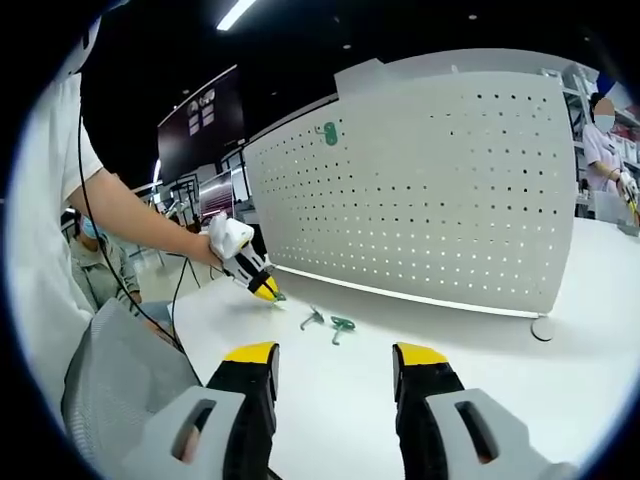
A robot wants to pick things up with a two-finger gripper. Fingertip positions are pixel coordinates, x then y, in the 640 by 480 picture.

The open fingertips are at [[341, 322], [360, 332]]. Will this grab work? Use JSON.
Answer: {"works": false, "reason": "finger_hits_object"}

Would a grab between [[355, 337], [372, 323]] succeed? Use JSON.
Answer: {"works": false, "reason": "misses"}

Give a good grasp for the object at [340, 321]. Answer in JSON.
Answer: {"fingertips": [[336, 335], [347, 318]]}

